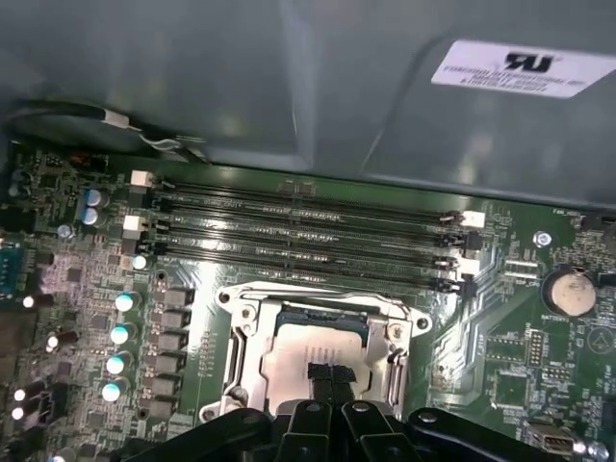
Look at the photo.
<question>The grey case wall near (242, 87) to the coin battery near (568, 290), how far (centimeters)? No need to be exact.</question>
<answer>Roughly 17 centimeters.</answer>
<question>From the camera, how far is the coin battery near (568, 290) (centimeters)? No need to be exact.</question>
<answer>Approximately 18 centimeters.</answer>
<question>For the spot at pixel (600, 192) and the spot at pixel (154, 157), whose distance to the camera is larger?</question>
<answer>the spot at pixel (154, 157)</answer>
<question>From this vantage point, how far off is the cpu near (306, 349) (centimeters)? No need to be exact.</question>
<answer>That's 17 centimeters.</answer>
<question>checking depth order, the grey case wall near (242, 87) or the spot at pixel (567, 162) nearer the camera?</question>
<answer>The grey case wall near (242, 87) is the nearer one.</answer>
